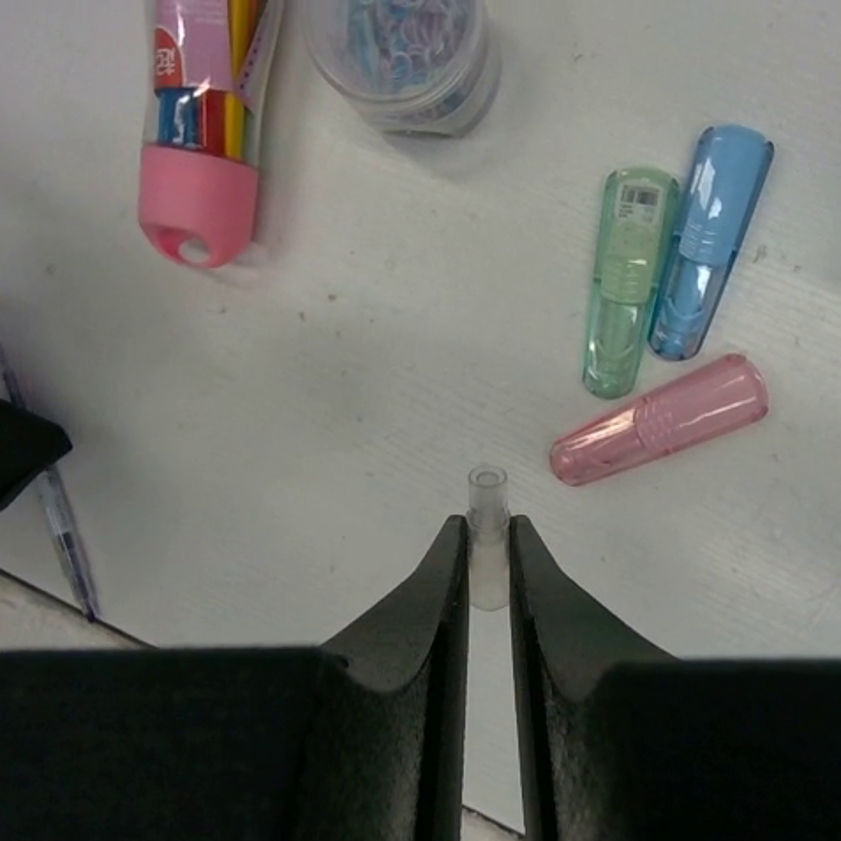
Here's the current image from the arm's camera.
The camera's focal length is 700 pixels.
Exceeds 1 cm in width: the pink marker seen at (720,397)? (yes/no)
Yes.
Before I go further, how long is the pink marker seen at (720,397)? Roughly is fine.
Roughly 9 cm.
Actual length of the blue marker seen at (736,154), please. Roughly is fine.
Maybe 8 cm.
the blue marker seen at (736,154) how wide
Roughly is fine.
The blue marker seen at (736,154): about 2 cm.
